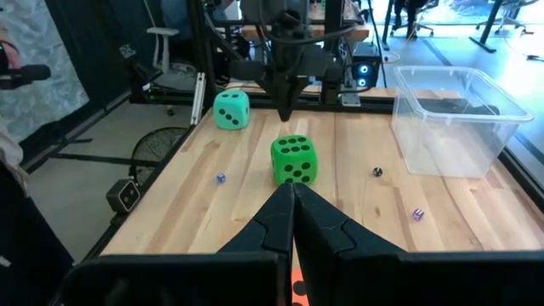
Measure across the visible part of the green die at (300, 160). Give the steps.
Actual size ≈ 8.3 cm
Edges: (272, 160), (317, 160)
Size in pixels = 317 − 272 = 45 px
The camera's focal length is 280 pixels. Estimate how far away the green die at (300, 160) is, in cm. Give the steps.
Depth = focal length × actual size ÷ size in pixels = 280 × 8.3 ÷ 45 = 51.6 cm
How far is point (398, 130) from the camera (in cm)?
64.6
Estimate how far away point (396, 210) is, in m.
0.490
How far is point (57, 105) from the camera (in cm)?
222.4
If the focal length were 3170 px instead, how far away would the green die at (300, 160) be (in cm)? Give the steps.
Depth = focal length × actual size ÷ size in pixels = 3170 × 8.3 ÷ 45 = 584.7 cm
